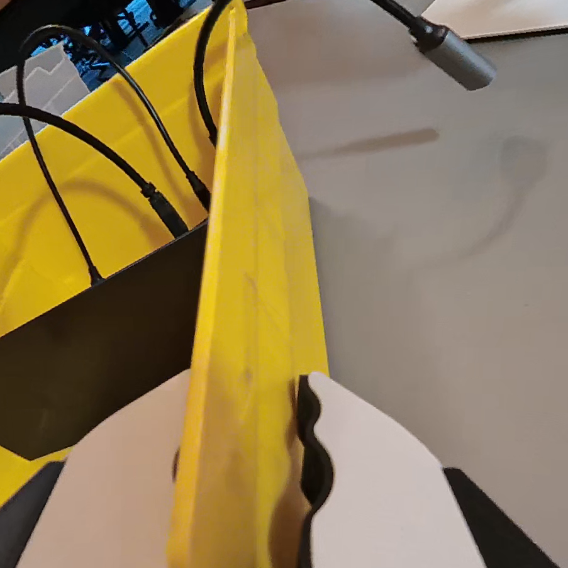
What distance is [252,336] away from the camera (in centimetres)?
12.9

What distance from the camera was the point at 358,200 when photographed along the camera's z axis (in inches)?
11.75

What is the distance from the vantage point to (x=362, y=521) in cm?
7.7

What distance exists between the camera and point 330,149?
13.89 inches

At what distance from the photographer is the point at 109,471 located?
0.279 ft

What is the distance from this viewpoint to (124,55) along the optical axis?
857 mm

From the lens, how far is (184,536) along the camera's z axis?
68 mm

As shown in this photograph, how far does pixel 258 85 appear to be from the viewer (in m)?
0.247
